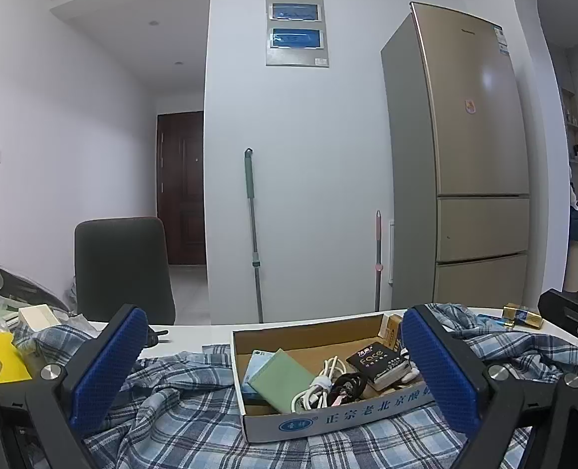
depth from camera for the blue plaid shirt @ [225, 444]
About 0.24 metres.
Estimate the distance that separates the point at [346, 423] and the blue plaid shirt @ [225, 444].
About 0.12 metres.
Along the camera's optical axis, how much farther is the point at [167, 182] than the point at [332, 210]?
About 2.50 metres.
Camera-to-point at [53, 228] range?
About 1.75 metres.
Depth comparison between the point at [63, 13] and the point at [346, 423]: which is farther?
The point at [63, 13].
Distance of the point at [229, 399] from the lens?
About 0.32 metres.
